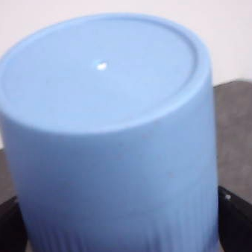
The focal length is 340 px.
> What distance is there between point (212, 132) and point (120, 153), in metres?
0.031m
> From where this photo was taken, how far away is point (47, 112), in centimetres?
7.7cm
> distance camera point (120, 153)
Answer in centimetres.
7.4cm
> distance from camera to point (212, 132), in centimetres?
9.2cm
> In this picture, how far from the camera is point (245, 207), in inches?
4.4in
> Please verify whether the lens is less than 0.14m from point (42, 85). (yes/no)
yes
